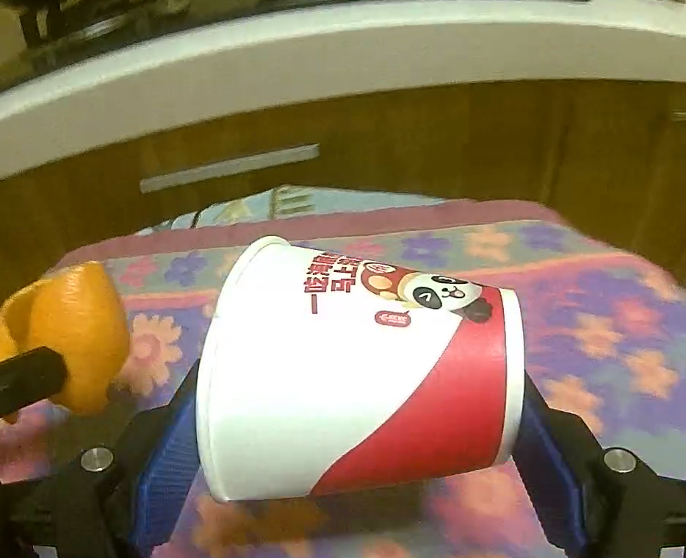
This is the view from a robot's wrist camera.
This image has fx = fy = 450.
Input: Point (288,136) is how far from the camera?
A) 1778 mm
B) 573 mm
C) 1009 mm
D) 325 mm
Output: D) 325 mm
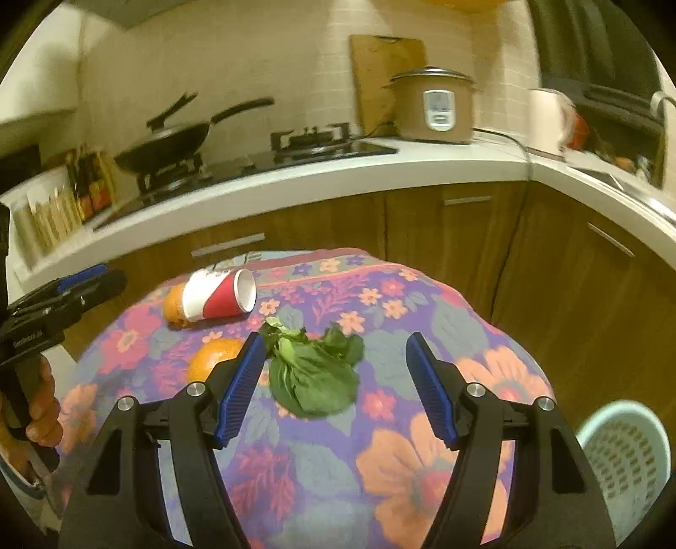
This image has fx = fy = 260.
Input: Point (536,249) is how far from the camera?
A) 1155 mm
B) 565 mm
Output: B) 565 mm
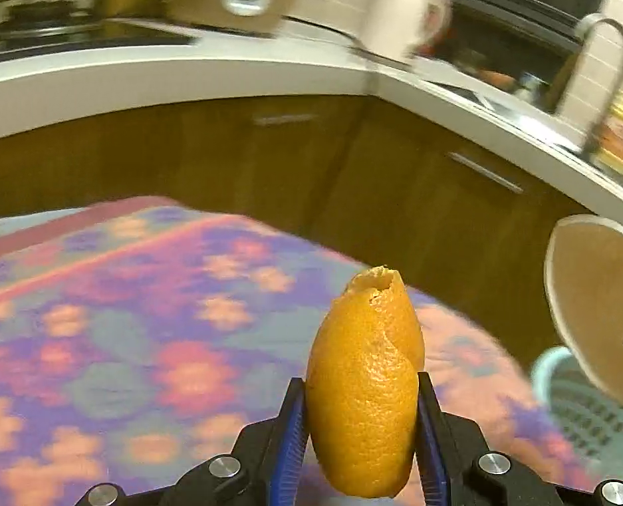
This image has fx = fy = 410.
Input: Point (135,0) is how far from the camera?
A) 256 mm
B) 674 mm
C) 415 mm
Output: B) 674 mm
